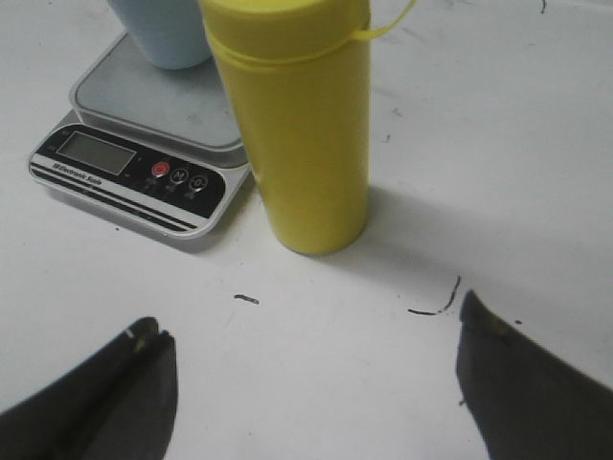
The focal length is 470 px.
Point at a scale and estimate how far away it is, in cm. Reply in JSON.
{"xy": [146, 150], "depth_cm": 31.6}
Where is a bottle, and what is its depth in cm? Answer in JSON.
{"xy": [292, 57], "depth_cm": 16.2}
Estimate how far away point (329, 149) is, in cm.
20.7
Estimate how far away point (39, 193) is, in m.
0.334
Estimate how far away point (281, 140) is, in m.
0.199
